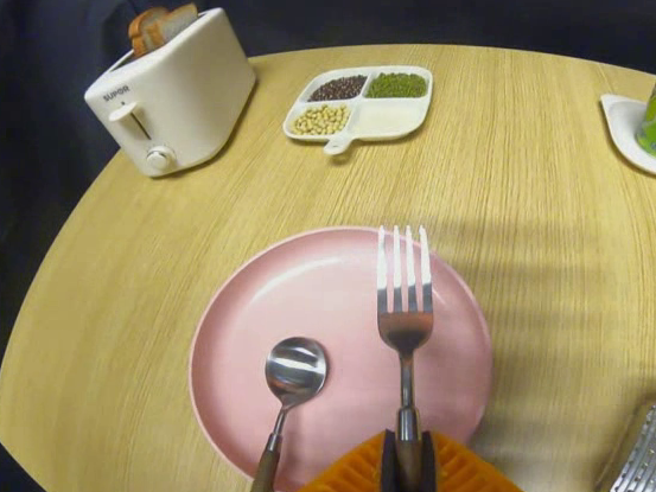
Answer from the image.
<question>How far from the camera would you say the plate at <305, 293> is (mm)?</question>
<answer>294 mm</answer>
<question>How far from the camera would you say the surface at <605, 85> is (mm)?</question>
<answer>364 mm</answer>
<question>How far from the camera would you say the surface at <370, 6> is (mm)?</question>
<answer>561 mm</answer>
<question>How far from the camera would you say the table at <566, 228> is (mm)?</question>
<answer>271 mm</answer>
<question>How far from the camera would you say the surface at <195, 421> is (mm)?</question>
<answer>269 mm</answer>
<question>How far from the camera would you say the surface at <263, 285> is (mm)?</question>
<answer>303 mm</answer>
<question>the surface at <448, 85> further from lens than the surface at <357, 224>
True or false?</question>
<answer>True</answer>
